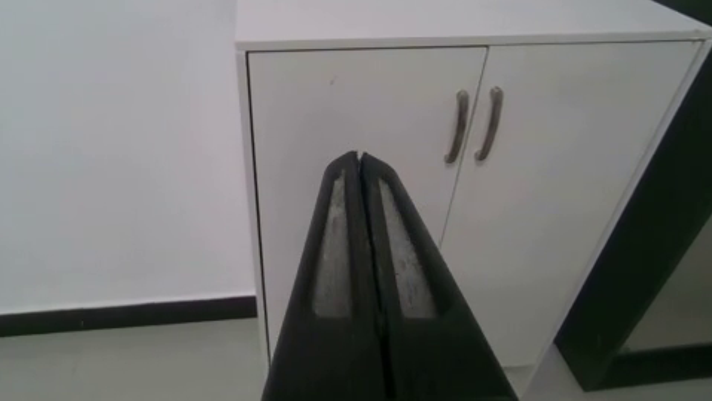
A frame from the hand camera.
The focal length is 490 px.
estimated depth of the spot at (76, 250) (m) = 0.871
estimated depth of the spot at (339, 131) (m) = 0.499
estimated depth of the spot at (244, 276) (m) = 0.990
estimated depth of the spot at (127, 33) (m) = 0.652
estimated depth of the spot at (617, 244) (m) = 0.869
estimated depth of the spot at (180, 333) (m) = 1.017
